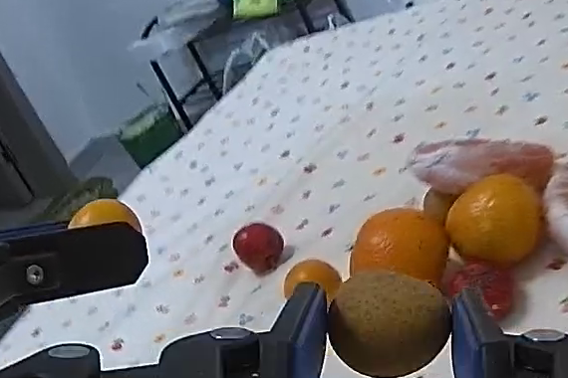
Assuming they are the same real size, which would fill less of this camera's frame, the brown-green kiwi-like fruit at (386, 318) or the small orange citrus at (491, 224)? The small orange citrus
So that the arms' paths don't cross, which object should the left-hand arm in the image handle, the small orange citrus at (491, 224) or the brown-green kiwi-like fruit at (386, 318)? The brown-green kiwi-like fruit
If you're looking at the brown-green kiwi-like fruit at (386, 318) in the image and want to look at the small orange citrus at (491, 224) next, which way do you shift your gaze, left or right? Right
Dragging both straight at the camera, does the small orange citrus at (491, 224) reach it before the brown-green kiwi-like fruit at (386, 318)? No
